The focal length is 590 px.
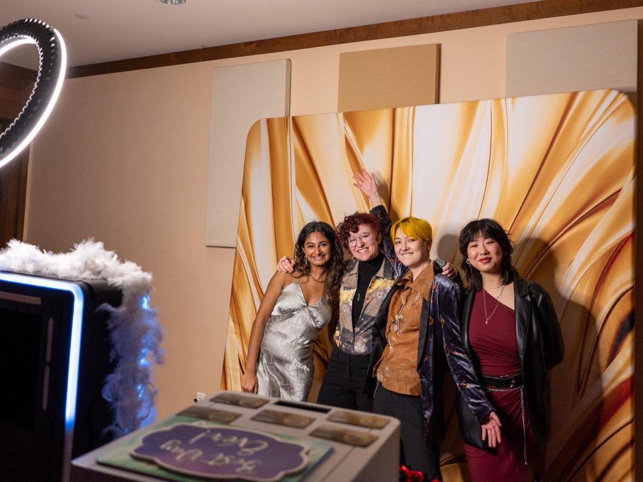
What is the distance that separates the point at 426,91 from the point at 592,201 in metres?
1.12

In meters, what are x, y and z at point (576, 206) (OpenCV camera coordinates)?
(1.18, -0.16, 2.75)

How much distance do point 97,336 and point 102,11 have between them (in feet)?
9.27

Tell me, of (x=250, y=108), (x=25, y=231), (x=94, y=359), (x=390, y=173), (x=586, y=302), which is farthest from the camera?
(x=25, y=231)

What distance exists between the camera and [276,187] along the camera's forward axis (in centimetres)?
356

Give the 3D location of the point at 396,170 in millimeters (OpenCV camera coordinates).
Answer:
(406, -385, 3210)

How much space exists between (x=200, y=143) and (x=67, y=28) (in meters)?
1.13

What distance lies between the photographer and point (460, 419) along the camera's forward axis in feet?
8.26

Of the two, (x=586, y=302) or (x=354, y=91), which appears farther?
(x=354, y=91)

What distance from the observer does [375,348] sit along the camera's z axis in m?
2.80

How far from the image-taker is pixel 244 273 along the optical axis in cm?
363

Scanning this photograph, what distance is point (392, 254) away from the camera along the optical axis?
2951 millimetres

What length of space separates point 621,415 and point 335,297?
4.65 feet

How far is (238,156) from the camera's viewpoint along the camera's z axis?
13.1 feet

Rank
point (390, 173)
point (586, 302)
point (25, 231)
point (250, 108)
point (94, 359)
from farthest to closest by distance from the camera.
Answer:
point (25, 231)
point (250, 108)
point (390, 173)
point (586, 302)
point (94, 359)

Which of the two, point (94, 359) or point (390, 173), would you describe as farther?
point (390, 173)

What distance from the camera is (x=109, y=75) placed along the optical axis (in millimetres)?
4666

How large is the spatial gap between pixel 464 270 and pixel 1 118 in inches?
160

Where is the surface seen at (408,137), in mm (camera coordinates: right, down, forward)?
(470, -556, 3179)

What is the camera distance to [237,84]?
13.2ft

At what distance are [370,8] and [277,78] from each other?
2.65 feet

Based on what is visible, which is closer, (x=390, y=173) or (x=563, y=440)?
(x=563, y=440)

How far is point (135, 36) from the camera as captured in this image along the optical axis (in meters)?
4.00
